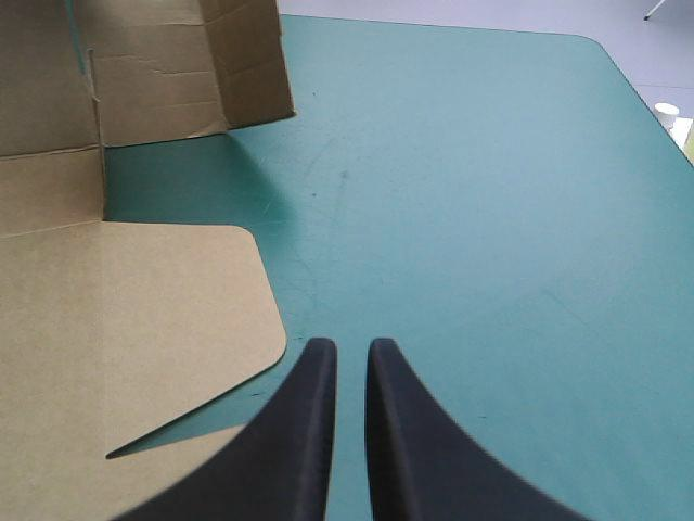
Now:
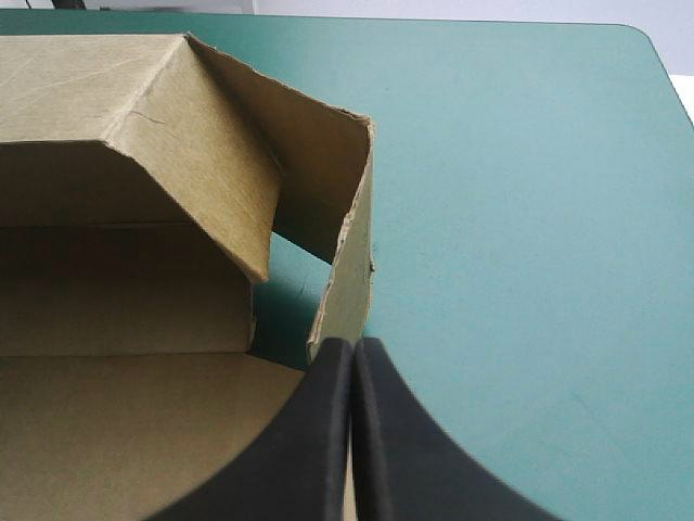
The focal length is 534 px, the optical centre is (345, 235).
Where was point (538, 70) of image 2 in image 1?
[501, 61]
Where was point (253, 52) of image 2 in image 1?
hidden
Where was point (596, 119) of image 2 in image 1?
[556, 95]
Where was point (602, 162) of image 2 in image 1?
[563, 123]
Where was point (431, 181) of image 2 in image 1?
[402, 129]
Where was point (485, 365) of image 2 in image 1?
[454, 263]
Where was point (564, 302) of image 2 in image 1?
[532, 219]
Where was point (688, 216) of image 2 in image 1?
[646, 164]
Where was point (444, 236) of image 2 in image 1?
[414, 167]
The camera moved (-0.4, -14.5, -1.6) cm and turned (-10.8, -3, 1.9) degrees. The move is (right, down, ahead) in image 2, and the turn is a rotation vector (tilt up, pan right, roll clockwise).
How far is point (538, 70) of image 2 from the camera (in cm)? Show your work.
In image 1: (501, 61)
Lens distortion: small
Corrected for the turn = (501, 61) rotated by (10.8, 3, -1.9) degrees = (539, -70)
Shift in y = -70 - 70 = -140 px
Pixels from centre = -70 - 235 = -305 px
Depth = (focal length * move down - pixels from centre * move ahead) / shift = (534 * (-14.5) - (-305) * (-1.6)) / (-140) = (-7743 - 488) / (-140) = -8231 / (-140) = 58.8 cm
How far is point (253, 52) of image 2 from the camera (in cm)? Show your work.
In image 1: hidden, so can't triangulate
Estimated depth: about 61.8 cm
